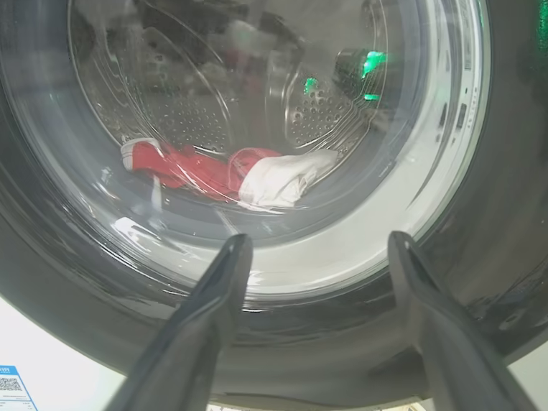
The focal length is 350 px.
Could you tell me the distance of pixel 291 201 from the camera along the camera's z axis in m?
0.371

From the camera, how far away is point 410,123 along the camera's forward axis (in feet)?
0.940

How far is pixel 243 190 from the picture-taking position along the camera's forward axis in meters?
0.379

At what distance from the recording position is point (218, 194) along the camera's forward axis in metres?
0.374

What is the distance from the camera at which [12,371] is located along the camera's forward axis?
40.1 cm

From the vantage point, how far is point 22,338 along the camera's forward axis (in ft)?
1.231

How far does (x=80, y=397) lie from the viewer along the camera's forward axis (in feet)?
1.412
